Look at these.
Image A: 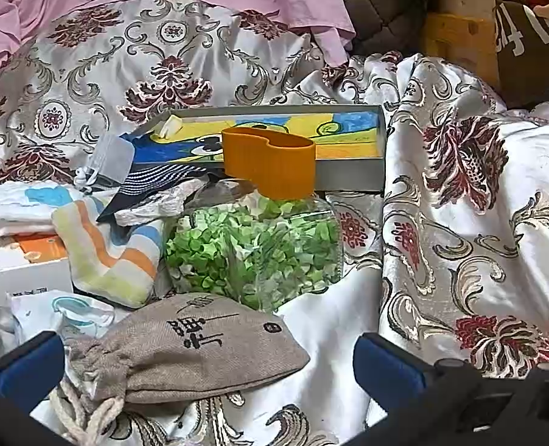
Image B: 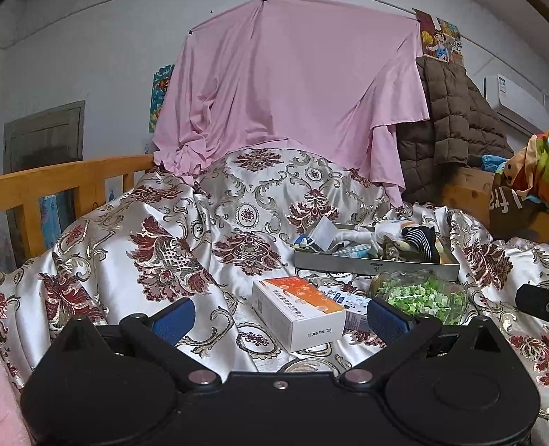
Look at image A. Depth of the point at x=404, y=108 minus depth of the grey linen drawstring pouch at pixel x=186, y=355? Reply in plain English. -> The gap is 12.9 inches.
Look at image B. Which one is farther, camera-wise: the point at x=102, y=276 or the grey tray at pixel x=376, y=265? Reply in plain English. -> The grey tray at pixel x=376, y=265 is deeper.
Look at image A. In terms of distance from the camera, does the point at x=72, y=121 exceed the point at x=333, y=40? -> no
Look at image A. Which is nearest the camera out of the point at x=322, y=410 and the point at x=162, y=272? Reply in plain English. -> I'd say the point at x=322, y=410.
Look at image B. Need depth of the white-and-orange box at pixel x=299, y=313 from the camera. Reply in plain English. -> That's 11.6 inches.
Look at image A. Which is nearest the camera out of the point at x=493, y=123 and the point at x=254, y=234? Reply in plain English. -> It's the point at x=254, y=234.
